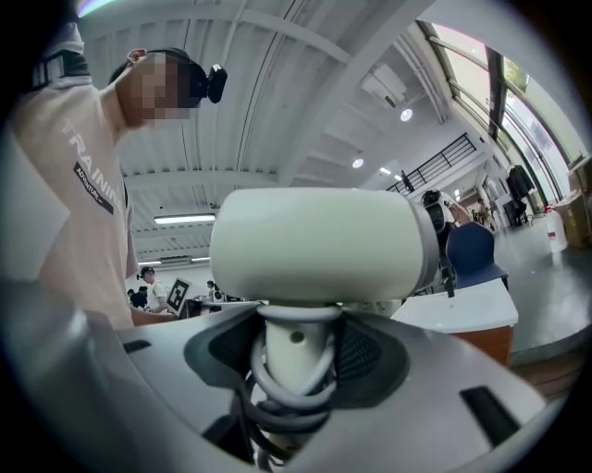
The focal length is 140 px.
- need distance the surface at 258,126 to the surface at 203,246
In metres, please. Round it. Leave out the unit.
= 4.6
- How far does the camera sit from the surface at 203,246, in metres? Round it. Leave out the unit.
= 4.5
- what's the gap in depth from the surface at 303,341 to the surface at 215,141
In metres, please. Round it. Leave out the unit.
= 1.4
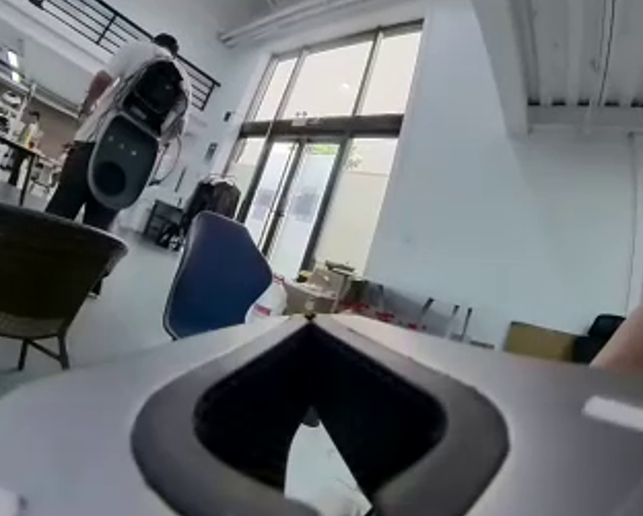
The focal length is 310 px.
- need distance the surface at 563,19 to the surface at 207,42
In metres, please. Round it. Leave out the unit.
= 6.3
- How far does the camera sit from the surface at 437,93, in metres? Round it. Leave out the unit.
= 3.1
